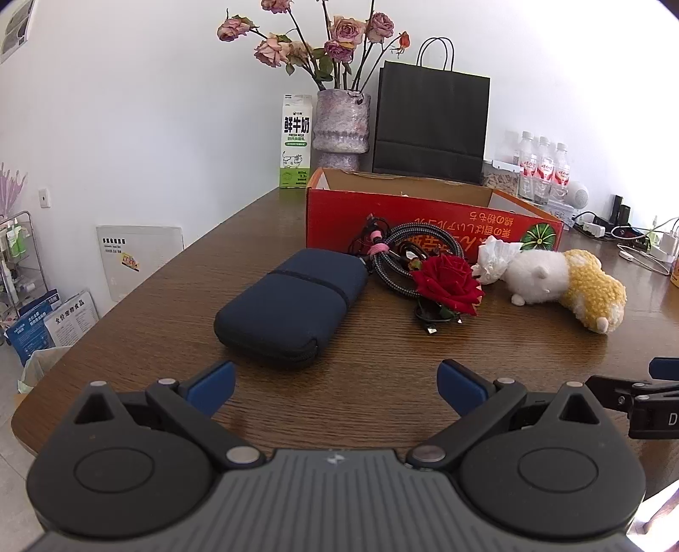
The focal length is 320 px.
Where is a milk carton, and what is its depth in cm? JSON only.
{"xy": [296, 125], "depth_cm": 66.5}
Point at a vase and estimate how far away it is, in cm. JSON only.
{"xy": [340, 123], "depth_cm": 63.1}
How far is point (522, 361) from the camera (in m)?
0.195
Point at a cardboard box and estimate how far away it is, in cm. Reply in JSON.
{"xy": [340, 200], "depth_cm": 31.9}
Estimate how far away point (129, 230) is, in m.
0.923
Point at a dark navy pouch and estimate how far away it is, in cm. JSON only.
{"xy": [286, 317], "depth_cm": 18.8}
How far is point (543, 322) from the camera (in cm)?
24.2
